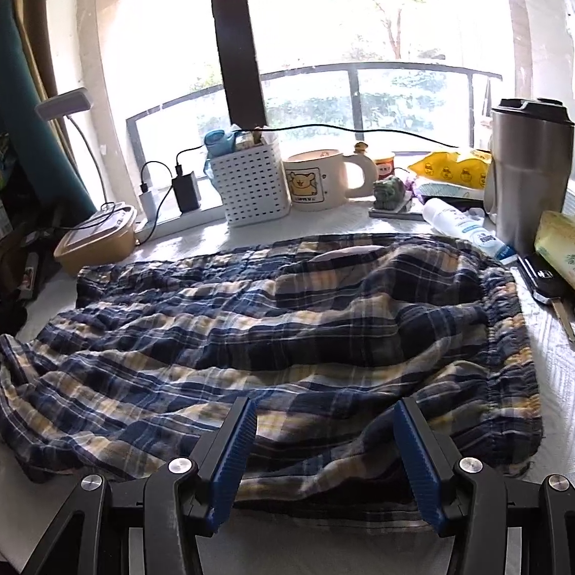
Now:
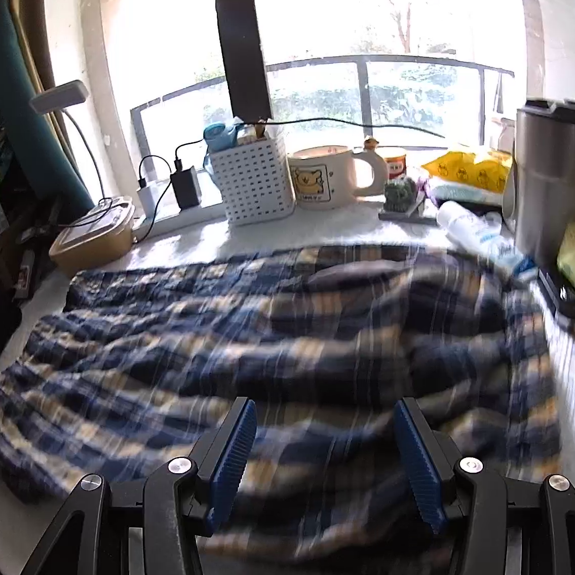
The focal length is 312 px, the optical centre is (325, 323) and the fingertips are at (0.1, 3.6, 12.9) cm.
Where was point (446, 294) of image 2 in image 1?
[428, 268]
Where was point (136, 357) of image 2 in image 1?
[153, 338]
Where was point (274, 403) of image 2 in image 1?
[282, 367]
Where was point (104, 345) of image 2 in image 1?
[119, 327]
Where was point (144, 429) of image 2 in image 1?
[163, 398]
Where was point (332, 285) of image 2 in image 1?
[328, 264]
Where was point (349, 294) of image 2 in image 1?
[343, 271]
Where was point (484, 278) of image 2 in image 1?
[462, 256]
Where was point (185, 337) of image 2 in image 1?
[200, 318]
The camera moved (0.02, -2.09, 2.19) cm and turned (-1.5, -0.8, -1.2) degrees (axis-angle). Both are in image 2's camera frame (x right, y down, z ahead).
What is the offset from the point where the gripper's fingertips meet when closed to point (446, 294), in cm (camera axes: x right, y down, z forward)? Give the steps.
In image 1: (428, 268)
Lens distortion: small
Without the rotation = (428, 268) rotated by (1.5, 0.8, 1.2) degrees = (435, 261)
Disparity in y = 261 − 294 = -33 px
Pixels from centre = 261 − 323 = -62 px
Depth = (focal length × move down − pixels from centre × move ahead) ÷ disparity = (312 × (-2.09) − (-62) × 2.19) ÷ (-33) = (-652.08 − (-135.78)) ÷ (-33) = -516.3 ÷ (-33) = 15.6 cm
Right of the camera ≈ 6.4 cm
Down from the camera ≈ -1.6 cm
From the fingertips = (right, down, depth) − fingertips = (6.4, -1.6, 15.6) − (0.1, 3.6, 12.9) = (6.3, -5.2, 2.7) cm
Would the fingertips close on that exact spot? no
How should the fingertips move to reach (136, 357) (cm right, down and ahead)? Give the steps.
In image 1: (153, 338)
Lens distortion: too large to triangulate
Depth by eye ≈ 19.6 cm
Right of the camera ≈ -13.8 cm
Down from the camera ≈ 2.5 cm
From the fingertips = (right, down, depth) − fingertips = (-13.8, 2.5, 19.6) − (0.1, 3.6, 12.9) = (-13.9, -1.1, 6.7) cm
Would the fingertips close on that exact spot? no
